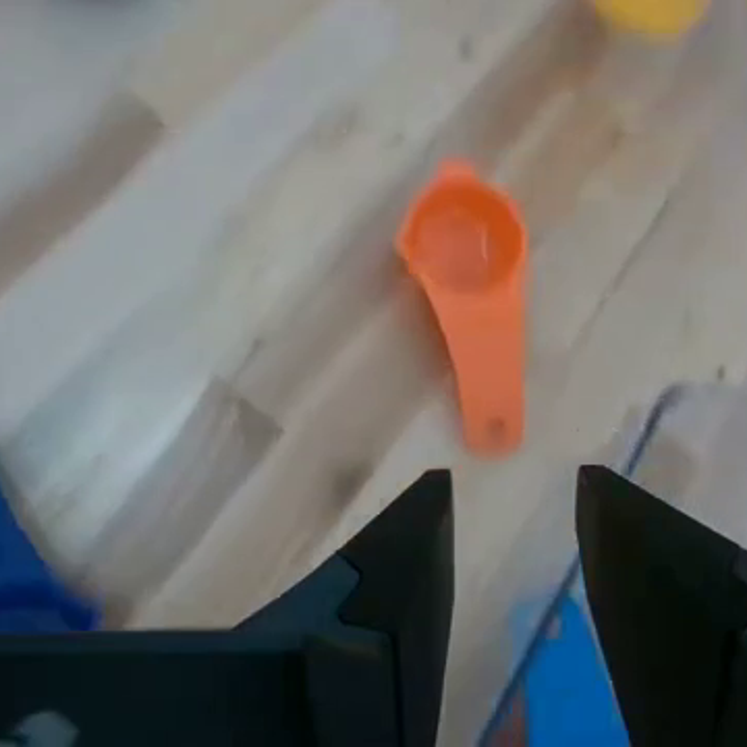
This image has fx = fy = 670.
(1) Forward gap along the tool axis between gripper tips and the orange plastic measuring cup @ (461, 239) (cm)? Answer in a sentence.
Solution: The approach depth from the fingertips to the orange plastic measuring cup @ (461, 239) is about 24.0cm.
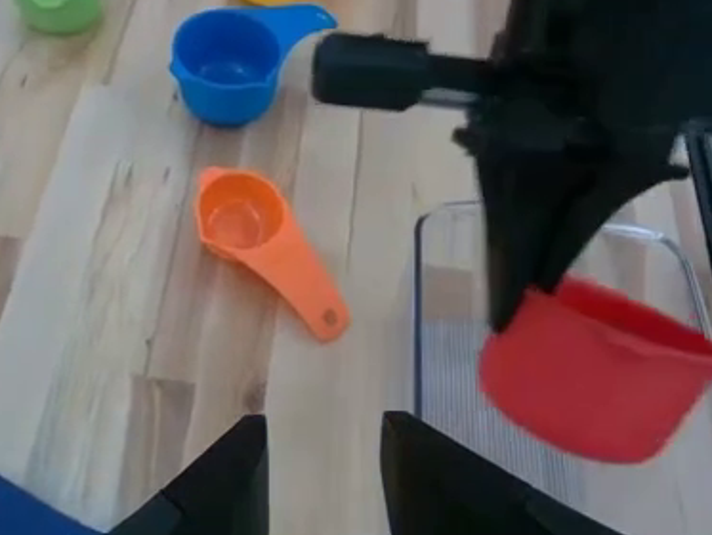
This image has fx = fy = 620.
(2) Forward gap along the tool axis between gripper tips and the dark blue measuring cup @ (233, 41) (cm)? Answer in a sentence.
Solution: The approach depth from the fingertips to the dark blue measuring cup @ (233, 41) is about 42.6cm.
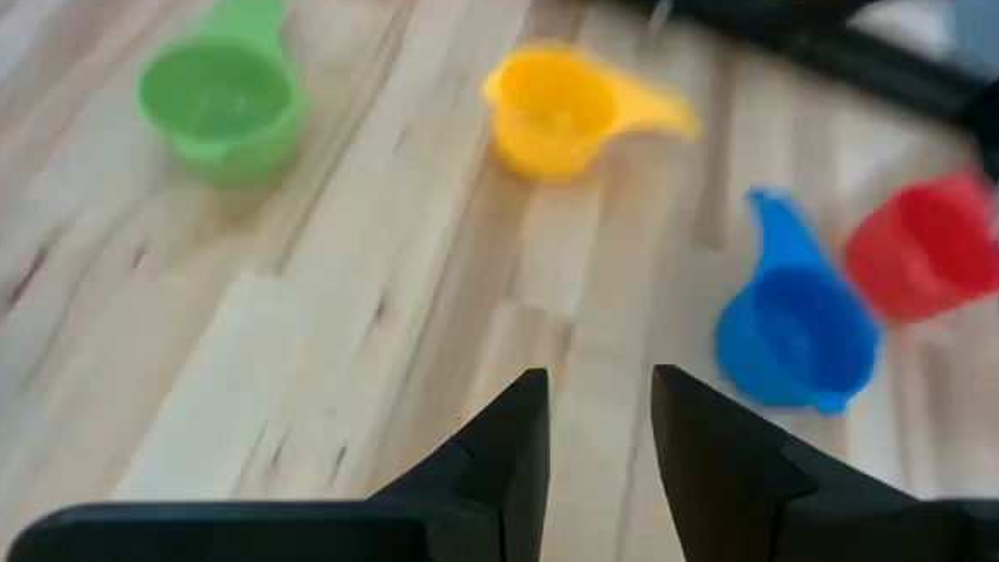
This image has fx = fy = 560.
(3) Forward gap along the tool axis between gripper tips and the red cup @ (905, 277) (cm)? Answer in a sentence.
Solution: The approach depth from the fingertips to the red cup @ (905, 277) is about 23.1cm.
